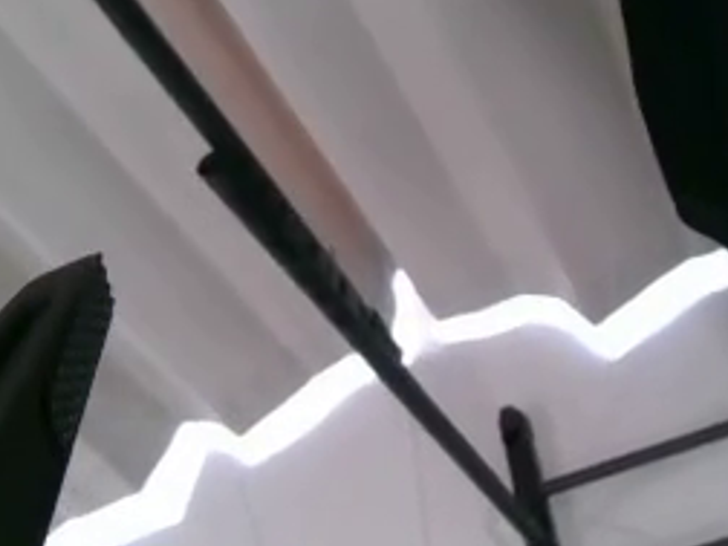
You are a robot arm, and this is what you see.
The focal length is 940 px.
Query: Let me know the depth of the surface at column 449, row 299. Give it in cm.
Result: 133.3 centimeters
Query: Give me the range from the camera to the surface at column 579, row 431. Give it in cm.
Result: 121.5 centimeters
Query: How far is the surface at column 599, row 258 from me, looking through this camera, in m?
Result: 1.237 meters
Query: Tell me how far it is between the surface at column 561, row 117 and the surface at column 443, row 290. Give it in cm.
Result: 33.6 centimeters
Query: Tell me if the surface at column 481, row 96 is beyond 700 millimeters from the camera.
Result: Yes
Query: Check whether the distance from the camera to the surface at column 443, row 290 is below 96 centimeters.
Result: No
